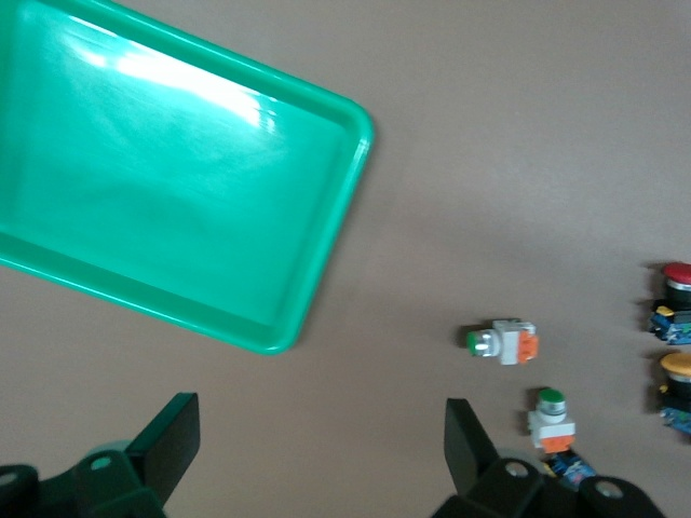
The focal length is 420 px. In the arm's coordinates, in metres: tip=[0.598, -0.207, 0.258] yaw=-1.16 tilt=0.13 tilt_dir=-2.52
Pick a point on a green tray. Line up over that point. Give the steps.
Green tray: at (324, 217)
Going straight down, the gripper lands at: (331, 269)
Error right in the picture ≈ -0.004 m
Error up in the picture ≈ 0.054 m
Picture right, in the arm's axes = (cos(yaw), sin(yaw)) = (cos(-1.16), sin(-1.16)) = (0.399, -0.917)
Picture up, in the arm's axes = (-sin(yaw), cos(yaw)) = (0.917, 0.399)
Move = error right · picture right + error up · picture up = -0.004 · (0.399, -0.917) + 0.054 · (0.917, 0.399) = (0.048, 0.025) m
Goal = tip + move = (0.598, -0.207) + (0.048, 0.025) = (0.646, -0.182) m
Distance to move = √(0.048² + 0.025²) = 0.054 m
Already lined up (within 0.02 m)? 0.054 ≥ 0.02, so no
